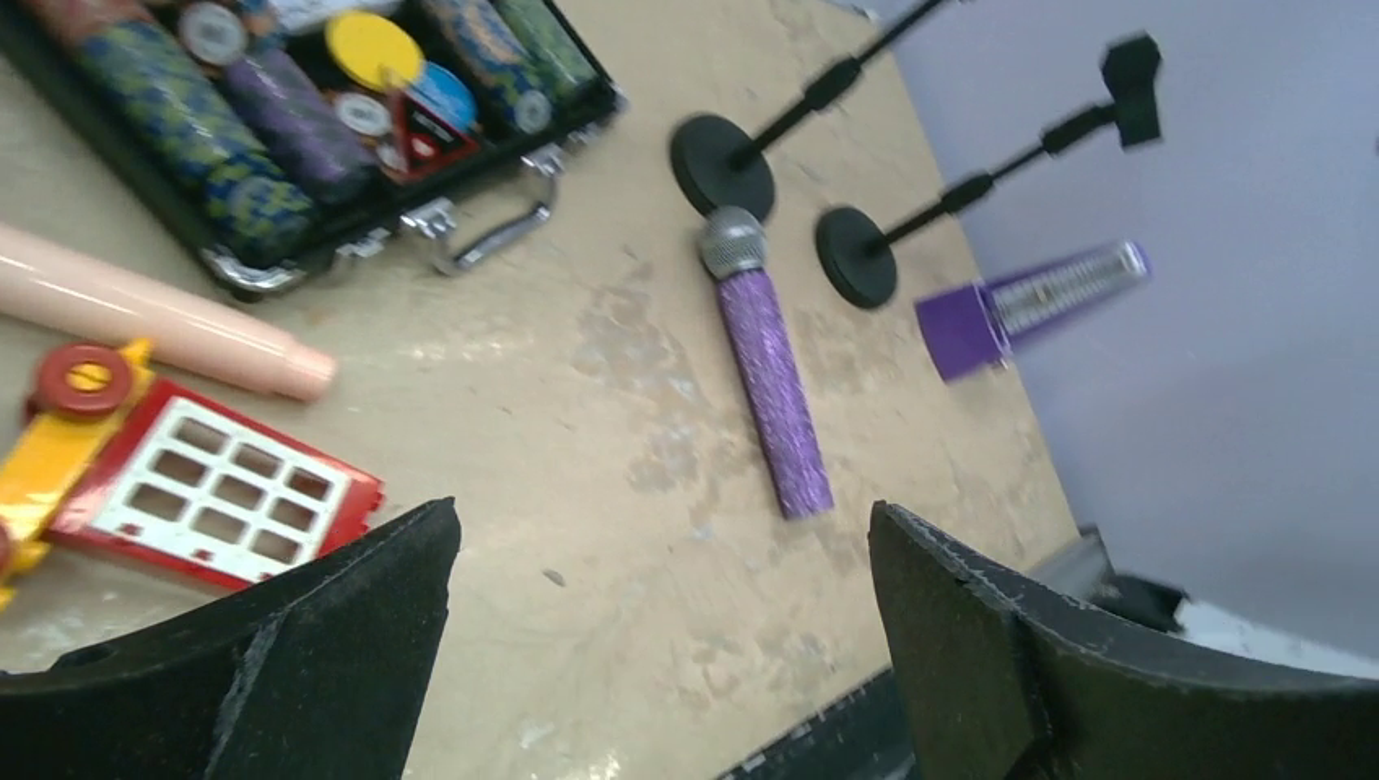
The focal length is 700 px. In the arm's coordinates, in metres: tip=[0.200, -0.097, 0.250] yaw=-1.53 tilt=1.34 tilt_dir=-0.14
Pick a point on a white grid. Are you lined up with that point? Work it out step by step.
White grid: at (160, 535)
Going straight down, the gripper lands at: (362, 624)
Error right in the picture ≈ -0.085 m
Error up in the picture ≈ 0.019 m
Picture right, in the arm's axes = (cos(yaw), sin(yaw)) = (cos(-1.53), sin(-1.53)) = (0.041, -0.999)
Picture up, in the arm's axes = (-sin(yaw), cos(yaw)) = (0.999, 0.041)
Move = error right × picture right + error up × picture up = -0.085 × (0.041, -0.999) + 0.019 × (0.999, 0.041) = (0.015, 0.086) m
New position = tip + move = (0.200, -0.097) + (0.015, 0.086) = (0.215, -0.011) m
Length of the move = √(0.015² + 0.086²) = 0.087 m
Lined up (within 0.02 m)? 0.087 ≥ 0.02, so no
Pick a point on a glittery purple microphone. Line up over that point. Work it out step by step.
Glittery purple microphone: at (730, 239)
Going straight down, the gripper lands at: (362, 624)
Error right in the picture ≈ 0.193 m
Error up in the picture ≈ 0.284 m
Picture right, in the arm's axes = (cos(yaw), sin(yaw)) = (cos(-1.53), sin(-1.53)) = (0.041, -0.999)
Picture up, in the arm's axes = (-sin(yaw), cos(yaw)) = (0.999, 0.041)
Move = error right × picture right + error up × picture up = 0.193 × (0.041, -0.999) + 0.284 × (0.999, 0.041) = (0.292, -0.181) m
New position = tip + move = (0.200, -0.097) + (0.292, -0.181) = (0.492, -0.278) m
Length of the move = √(0.292² + (-0.181)²) = 0.344 m
Lined up already (within 0.02 m)? 0.344 ≥ 0.02, so no
